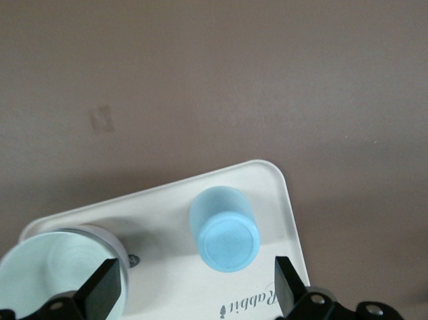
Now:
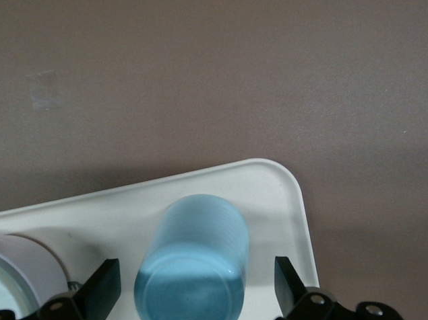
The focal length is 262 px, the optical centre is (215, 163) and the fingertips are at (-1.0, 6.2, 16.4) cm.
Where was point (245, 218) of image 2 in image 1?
[249, 199]
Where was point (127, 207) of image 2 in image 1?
[167, 199]
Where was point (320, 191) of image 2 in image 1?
[296, 178]
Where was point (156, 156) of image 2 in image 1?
[186, 162]
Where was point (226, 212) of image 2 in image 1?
[238, 195]
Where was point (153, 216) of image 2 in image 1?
[186, 203]
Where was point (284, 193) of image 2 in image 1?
[273, 182]
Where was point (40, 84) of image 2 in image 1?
[99, 114]
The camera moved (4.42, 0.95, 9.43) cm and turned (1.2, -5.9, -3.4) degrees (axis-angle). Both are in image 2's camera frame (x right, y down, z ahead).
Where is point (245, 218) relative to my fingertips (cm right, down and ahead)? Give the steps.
Match in image 1: (249, 199)
Lens distortion: small
With the camera's turn undone = (249, 199) rotated by (-1.2, 5.9, 3.4) degrees = (275, 208)
Shift in x = 275 - 245 = 30 px
Pixels from centre = 275 - 215 = 60 px
Depth = (focal length × move right - pixels from centre × move ahead) / shift = (262 × 4.42 - 60 × 9.43) / 30 = (1158.04 - 565.8) / 30 = 592.24 / 30 = 19.7 cm
Right of the camera = (x - centre x) × depth / focal length = (245 - 215) × 19.7 / 262 = 2.3 cm
Down from the camera = (y - centre y) × depth / focal length = (218 - 163) × 19.7 / 262 = 4.1 cm
Offset = (right, down, depth) - fingertips = (2.3, 4.1, 19.7) - (-1.0, 6.2, 16.4) = (3.3, -2.1, 3.3) cm
Between the fingers? no
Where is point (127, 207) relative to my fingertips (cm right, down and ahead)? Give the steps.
Match in image 1: (167, 199)
Lens distortion: small
With the camera's turn undone = (167, 199) rotated by (-1.2, 5.9, 3.4) degrees = (192, 202)
Shift in x = 192 - 127 = 65 px
Pixels from centre = 192 - 215 = -23 px
Depth = (focal length × move right - pixels from centre × move ahead) / shift = (262 × 4.42 - (-23) × 9.43) / 65 = (1158.04 - (-216.89)) / 65 = 1374.93 / 65 = 21.2 cm
Right of the camera = (x - centre x) × depth / focal length = (127 - 215) × 21.2 / 262 = -7.1 cm
Down from the camera = (y - centre y) × depth / focal length = (207 - 163) × 21.2 / 262 = 3.6 cm
Offset = (right, down, depth) - fingertips = (-7.1, 3.6, 21.2) - (-1.0, 6.2, 16.4) = (-6.1, -2.6, 4.8) cm
Between the fingers? no
